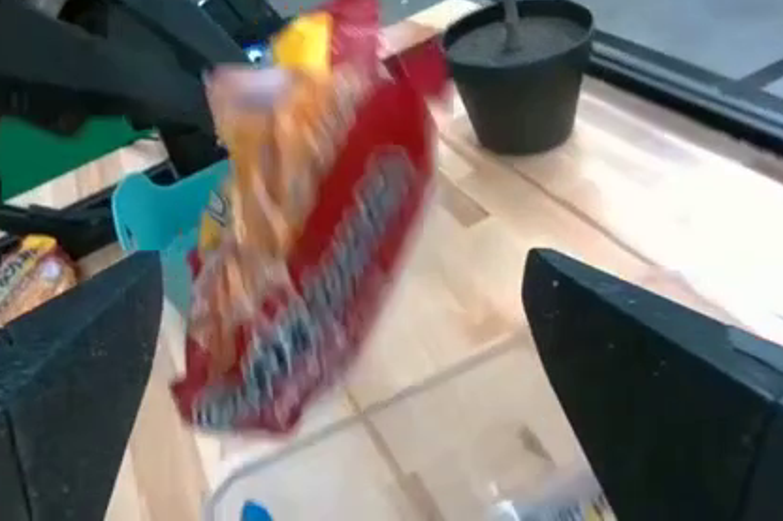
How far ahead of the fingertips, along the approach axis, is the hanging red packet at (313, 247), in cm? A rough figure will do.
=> 2 centimetres
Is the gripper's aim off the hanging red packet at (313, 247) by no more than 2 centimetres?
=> yes
